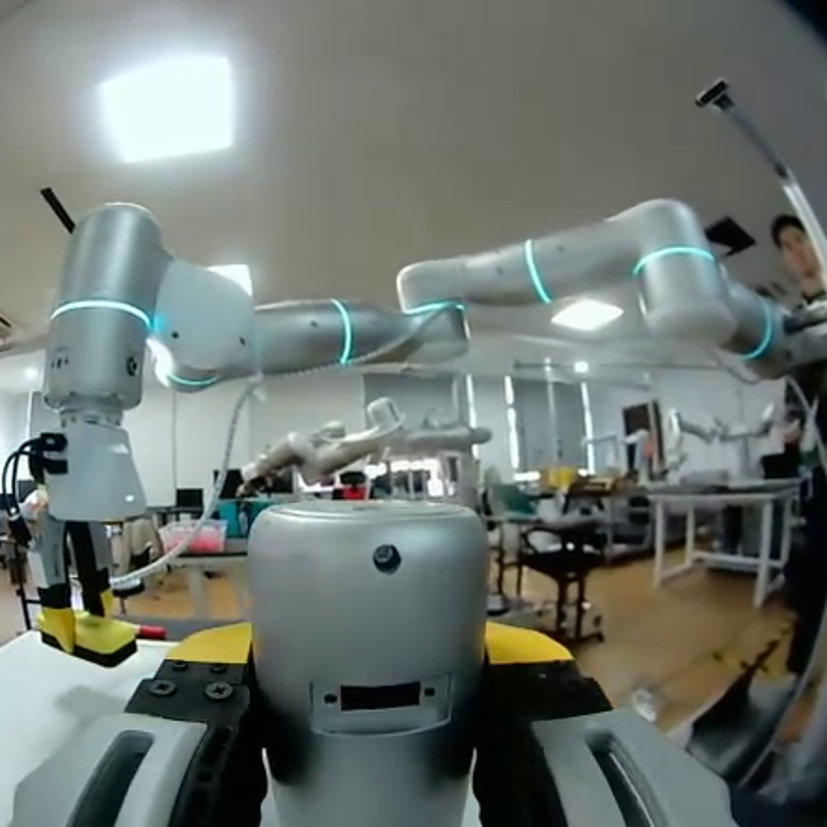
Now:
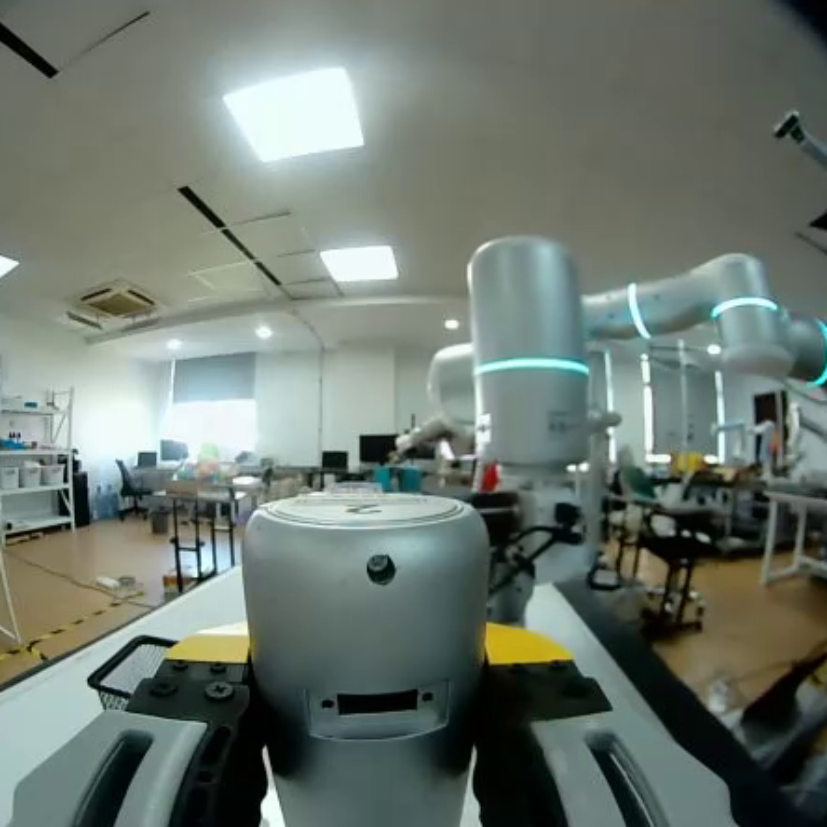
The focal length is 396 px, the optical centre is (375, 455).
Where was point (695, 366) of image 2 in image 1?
[562, 382]
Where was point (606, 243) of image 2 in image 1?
hidden
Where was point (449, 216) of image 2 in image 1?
[311, 232]
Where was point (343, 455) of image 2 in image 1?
[198, 492]
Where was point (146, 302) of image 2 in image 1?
[2, 324]
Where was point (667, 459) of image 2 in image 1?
[537, 476]
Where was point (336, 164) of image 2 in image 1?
[201, 169]
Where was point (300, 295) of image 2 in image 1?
hidden
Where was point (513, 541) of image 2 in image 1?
hidden
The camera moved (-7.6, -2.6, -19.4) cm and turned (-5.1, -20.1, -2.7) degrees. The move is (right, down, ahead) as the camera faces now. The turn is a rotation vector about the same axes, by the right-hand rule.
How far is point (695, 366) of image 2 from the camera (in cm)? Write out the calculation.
In image 1: (562, 382)
Lens distortion: too large to triangulate
Depth: about 357.6 cm
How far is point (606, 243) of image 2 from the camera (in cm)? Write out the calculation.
In image 1: hidden, so can't triangulate
Depth: about 237.8 cm
